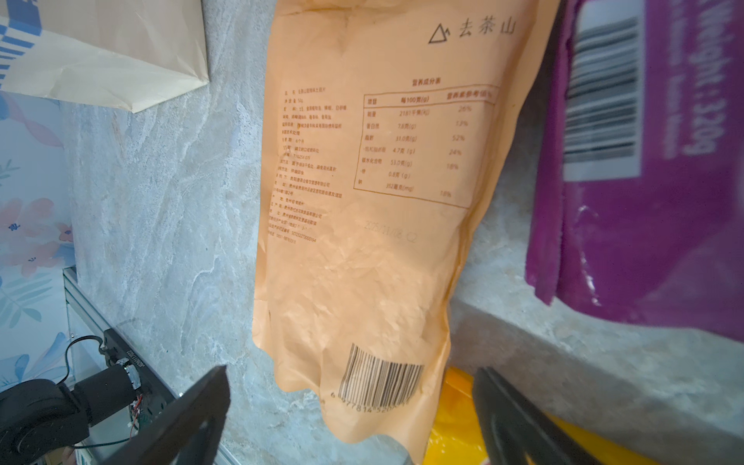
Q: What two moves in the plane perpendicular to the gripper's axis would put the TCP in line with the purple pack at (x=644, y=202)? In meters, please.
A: 0.083 to the right, then 0.062 up
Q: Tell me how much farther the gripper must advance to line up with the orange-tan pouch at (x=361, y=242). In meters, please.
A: 0.067
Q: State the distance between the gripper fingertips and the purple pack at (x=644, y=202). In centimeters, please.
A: 10.4
